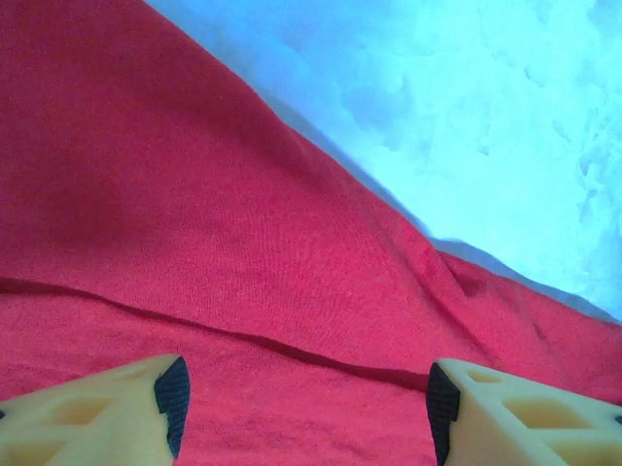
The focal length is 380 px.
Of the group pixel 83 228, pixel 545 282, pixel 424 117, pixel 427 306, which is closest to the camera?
pixel 83 228

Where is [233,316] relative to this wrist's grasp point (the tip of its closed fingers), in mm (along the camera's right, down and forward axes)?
(-28, -3, 54)

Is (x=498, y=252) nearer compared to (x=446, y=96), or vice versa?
(x=446, y=96)

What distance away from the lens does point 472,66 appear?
17.2cm

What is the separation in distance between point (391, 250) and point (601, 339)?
0.691 ft

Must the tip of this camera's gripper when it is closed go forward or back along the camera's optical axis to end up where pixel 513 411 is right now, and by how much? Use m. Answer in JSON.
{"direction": "back", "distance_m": 0.024}

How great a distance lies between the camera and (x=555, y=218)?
8.89 inches

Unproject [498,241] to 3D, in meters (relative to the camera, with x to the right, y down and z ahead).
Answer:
(0.106, 0.003, 0.209)

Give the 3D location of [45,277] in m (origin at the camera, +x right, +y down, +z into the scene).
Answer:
(-0.082, 0.013, 0.120)

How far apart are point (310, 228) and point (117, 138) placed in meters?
0.073

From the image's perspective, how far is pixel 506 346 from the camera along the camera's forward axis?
0.724ft

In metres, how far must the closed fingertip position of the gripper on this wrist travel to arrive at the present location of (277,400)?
0.082

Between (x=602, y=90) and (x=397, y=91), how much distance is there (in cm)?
14.2

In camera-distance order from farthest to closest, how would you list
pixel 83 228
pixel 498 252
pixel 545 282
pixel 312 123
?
pixel 545 282, pixel 498 252, pixel 312 123, pixel 83 228

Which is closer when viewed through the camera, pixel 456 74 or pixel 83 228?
pixel 83 228

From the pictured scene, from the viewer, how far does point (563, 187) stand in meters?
0.222

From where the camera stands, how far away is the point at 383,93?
0.157 m

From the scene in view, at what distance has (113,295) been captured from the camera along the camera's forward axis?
0.128 m

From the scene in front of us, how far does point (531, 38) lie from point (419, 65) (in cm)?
6.9

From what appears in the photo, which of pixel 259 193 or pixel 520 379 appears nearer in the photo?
pixel 520 379

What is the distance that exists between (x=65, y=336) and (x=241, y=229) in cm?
6.8

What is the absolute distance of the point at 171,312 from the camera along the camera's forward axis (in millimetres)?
138

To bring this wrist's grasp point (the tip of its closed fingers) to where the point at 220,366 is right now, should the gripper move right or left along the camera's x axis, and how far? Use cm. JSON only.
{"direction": "left", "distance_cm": 3.4}

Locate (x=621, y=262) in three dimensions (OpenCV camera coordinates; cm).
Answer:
(22.7, 1.9, 27.0)

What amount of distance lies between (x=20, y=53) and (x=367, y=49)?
11.5 cm

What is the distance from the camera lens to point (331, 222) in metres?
0.150

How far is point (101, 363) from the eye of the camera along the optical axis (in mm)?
134
